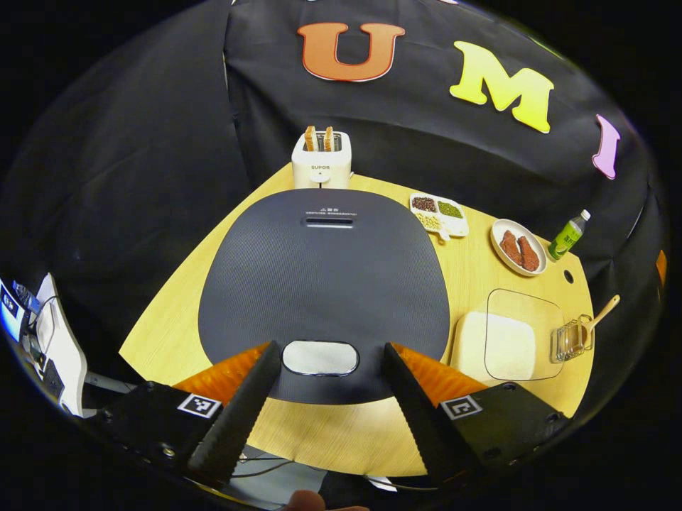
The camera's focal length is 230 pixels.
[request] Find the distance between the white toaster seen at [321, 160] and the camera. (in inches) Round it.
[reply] 14 inches.
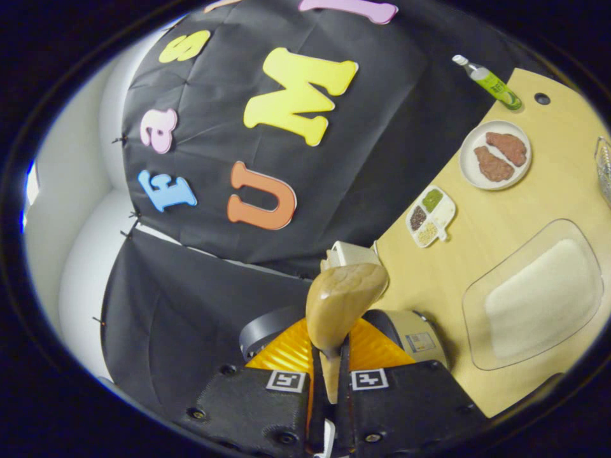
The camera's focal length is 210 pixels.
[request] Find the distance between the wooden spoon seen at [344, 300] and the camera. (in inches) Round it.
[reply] 3 inches.
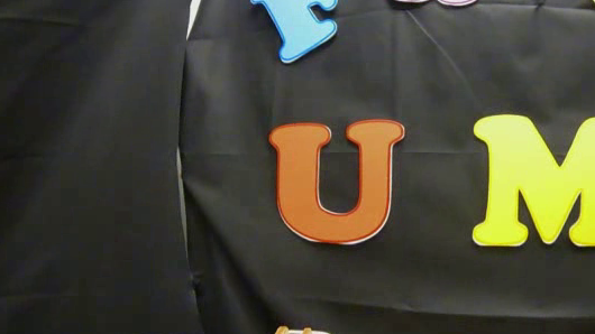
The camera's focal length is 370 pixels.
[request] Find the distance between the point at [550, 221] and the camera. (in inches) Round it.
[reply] 21 inches.
